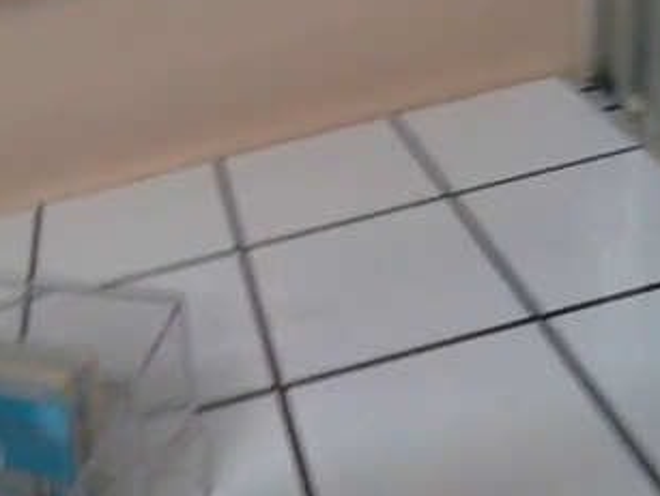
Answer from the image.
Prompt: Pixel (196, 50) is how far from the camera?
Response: 476 millimeters.

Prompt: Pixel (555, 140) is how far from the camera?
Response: 432 millimeters.

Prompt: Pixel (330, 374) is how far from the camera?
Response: 314 millimeters.

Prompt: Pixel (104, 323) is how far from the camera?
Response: 359 millimeters.

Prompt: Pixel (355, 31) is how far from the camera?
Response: 491 millimeters.

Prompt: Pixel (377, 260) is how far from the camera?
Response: 368 millimeters.

